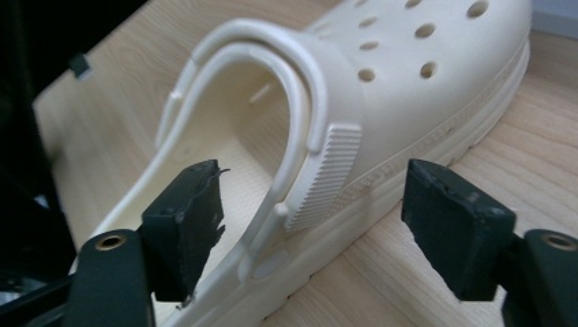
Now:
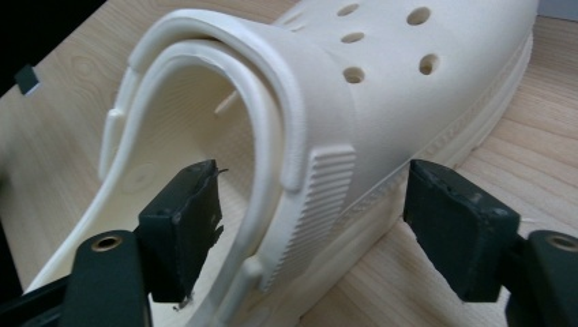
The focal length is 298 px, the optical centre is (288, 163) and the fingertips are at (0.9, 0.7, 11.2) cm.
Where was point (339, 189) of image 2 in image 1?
[348, 157]
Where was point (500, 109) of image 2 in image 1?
[497, 113]
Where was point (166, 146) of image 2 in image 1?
[208, 126]
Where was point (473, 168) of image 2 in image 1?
[469, 163]
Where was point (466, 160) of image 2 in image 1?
[464, 156]
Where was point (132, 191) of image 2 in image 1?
[179, 161]
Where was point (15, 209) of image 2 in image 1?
[69, 177]
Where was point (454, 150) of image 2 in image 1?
[451, 145]
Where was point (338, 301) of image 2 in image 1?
[345, 268]
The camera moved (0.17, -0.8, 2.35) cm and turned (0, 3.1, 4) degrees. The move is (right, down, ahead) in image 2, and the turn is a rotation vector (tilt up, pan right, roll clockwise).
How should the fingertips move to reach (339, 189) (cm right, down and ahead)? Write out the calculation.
In image 1: (348, 157)
Lens distortion: small
With the camera's turn undone = (348, 157) rotated by (0, -3.1, -4) degrees = (331, 153)
Shift in y = 153 − 189 = -36 px
Pixels from centre = 153 − 163 = -10 px
Depth = (focal length × move down − pixels from centre × move ahead) / shift = (298 × (-0.8) − (-10) × 2.35) / (-36) = (-238.4 − (-23.5)) / (-36) = -214.9 / (-36) = 6.0 cm
Right of the camera = (x − centre x) × depth / focal length = (339 − 288) × 6.0 / 298 = 1.0 cm
Down from the camera = (y − centre y) × depth / focal length = (189 − 163) × 6.0 / 298 = 0.5 cm
Offset = (right, down, depth) − fingertips = (1.0, 0.5, 6.0) − (0.9, 0.7, 11.2) = (0.1, -0.2, -5.2) cm
Between the fingers? maybe
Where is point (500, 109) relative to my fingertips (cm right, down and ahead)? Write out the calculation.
In image 1: (497, 113)
Lens distortion: small
With the camera's turn undone = (497, 113) rotated by (0, -3.1, -4) degrees = (470, 101)
Shift in x = 470 − 500 = -30 px
Pixels from centre = 470 − 288 = 182 px
Depth = (focal length × move right − pixels from centre × move ahead) / shift = (298 × 0.17 − 182 × 2.35) / (-30) = (50.66 − 427.7) / (-30) = -377.04 / (-30) = 12.6 cm
Right of the camera = (x − centre x) × depth / focal length = (500 − 288) × 12.6 / 298 = 9.0 cm
Down from the camera = (y − centre y) × depth / focal length = (109 − 163) × 12.6 / 298 = -2.3 cm
Offset = (right, down, depth) − fingertips = (9.0, -2.3, 12.6) − (0.9, 0.7, 11.2) = (8.1, -3.0, 1.4) cm
Between the fingers? no
